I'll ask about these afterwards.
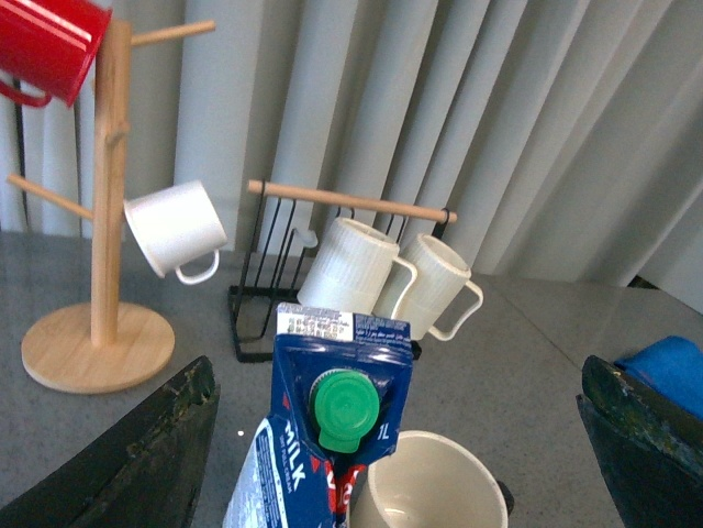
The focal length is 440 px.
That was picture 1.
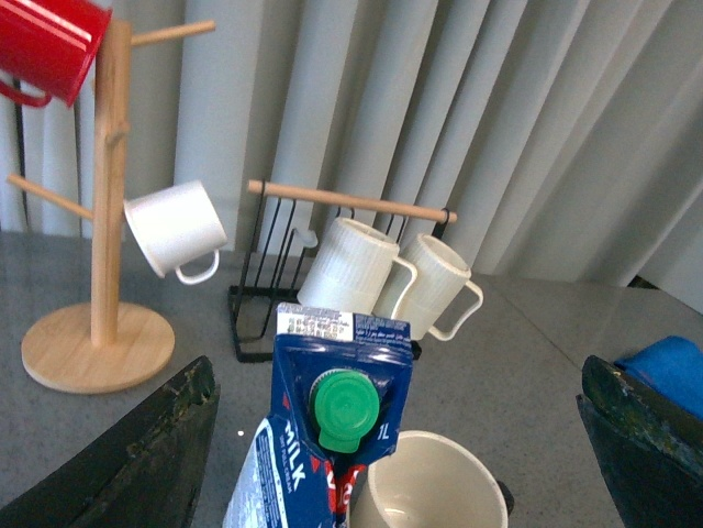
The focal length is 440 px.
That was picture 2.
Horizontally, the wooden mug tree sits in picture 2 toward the left.
